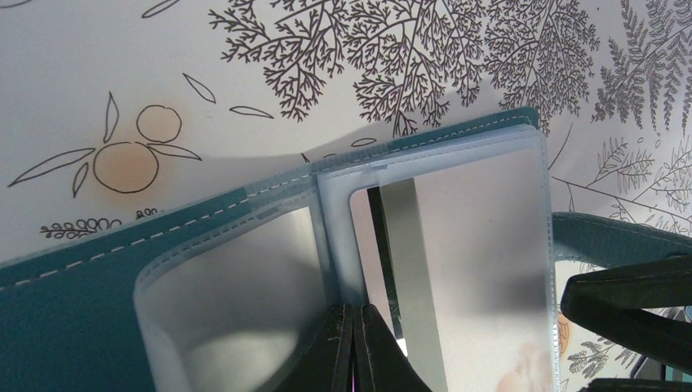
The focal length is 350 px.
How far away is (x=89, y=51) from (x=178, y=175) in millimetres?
28

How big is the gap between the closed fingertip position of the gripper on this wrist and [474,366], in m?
0.041

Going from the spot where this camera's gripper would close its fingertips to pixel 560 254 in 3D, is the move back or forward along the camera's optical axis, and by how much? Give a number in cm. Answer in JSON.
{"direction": "forward", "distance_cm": 3.7}

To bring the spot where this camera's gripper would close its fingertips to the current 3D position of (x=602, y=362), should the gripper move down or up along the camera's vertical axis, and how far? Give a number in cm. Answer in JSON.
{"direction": "down", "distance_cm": 4.8}

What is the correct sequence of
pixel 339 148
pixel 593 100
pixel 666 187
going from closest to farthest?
pixel 339 148
pixel 593 100
pixel 666 187

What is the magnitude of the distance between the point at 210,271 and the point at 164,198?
0.019 meters

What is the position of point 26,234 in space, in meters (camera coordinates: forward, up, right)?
(0.066, -0.008, -0.061)

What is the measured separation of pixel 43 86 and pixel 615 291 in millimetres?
148

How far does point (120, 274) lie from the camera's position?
0.072 metres

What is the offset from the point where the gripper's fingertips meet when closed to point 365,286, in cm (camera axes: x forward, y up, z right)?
(-0.3, 1.1, 0.3)

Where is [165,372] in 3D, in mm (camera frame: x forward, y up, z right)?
(75, -38, -39)

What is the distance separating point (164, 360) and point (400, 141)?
7.9 cm

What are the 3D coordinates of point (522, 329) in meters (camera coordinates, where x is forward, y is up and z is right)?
(0.108, -0.041, 0.054)

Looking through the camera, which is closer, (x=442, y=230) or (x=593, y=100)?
(x=442, y=230)

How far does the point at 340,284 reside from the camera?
0.092 metres

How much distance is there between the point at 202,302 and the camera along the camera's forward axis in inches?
3.04

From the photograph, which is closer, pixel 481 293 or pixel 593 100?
pixel 481 293

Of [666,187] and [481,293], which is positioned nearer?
[481,293]

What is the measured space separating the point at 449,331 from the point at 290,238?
0.176 feet

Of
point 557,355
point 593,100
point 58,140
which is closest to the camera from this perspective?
point 58,140

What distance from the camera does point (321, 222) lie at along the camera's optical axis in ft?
0.293

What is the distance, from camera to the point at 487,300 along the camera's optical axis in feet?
0.335

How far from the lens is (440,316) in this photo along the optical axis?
99mm

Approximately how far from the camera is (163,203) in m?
0.076

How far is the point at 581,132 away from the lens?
0.140 metres

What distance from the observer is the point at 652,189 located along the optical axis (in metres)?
0.173
